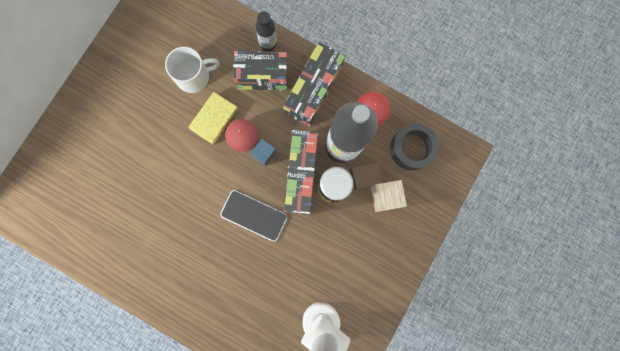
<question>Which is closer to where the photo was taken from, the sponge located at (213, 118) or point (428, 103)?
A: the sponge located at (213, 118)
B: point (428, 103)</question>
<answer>A</answer>
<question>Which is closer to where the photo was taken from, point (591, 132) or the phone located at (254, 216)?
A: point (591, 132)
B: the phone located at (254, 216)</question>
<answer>B</answer>
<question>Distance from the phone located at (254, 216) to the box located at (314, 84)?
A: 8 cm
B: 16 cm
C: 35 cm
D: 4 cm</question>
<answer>C</answer>
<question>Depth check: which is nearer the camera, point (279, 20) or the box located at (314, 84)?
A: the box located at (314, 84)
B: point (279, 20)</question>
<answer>A</answer>
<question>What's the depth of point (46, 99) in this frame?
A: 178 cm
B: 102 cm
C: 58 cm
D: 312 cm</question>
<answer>B</answer>
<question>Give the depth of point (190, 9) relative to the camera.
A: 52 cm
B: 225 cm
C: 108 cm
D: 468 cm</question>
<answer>C</answer>
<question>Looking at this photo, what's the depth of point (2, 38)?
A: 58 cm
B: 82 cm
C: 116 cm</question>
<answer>B</answer>
